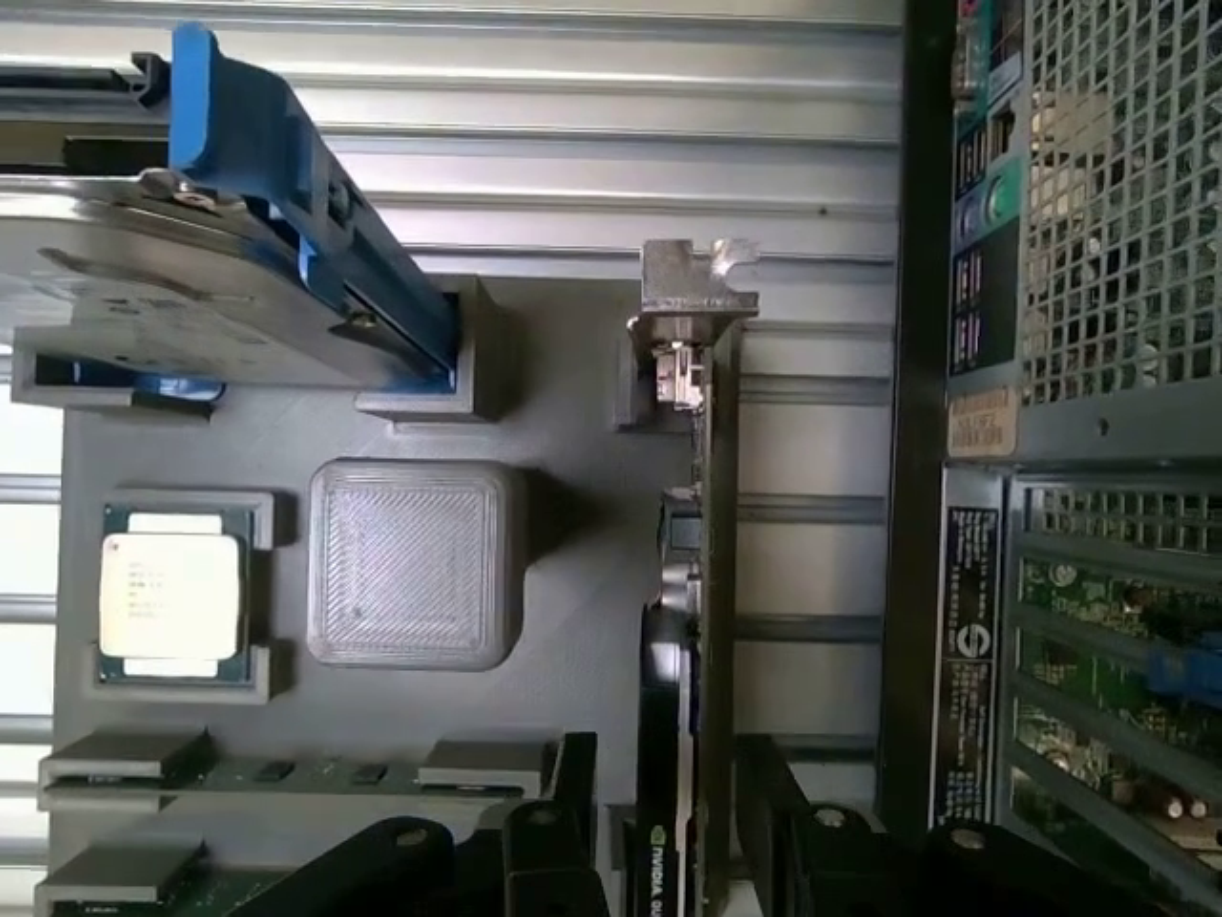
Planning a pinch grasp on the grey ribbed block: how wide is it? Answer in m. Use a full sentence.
The real-world width of the grey ribbed block is close to 0.029 m.
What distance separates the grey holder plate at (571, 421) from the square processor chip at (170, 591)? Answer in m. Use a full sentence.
The actual distance between the grey holder plate and the square processor chip is close to 0.132 m.
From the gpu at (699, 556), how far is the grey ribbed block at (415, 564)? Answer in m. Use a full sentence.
From the gpu to the grey ribbed block it is 0.083 m.
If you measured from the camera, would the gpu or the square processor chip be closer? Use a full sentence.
From the camera's viewpoint, the closer of the gpu and the square processor chip is the gpu.
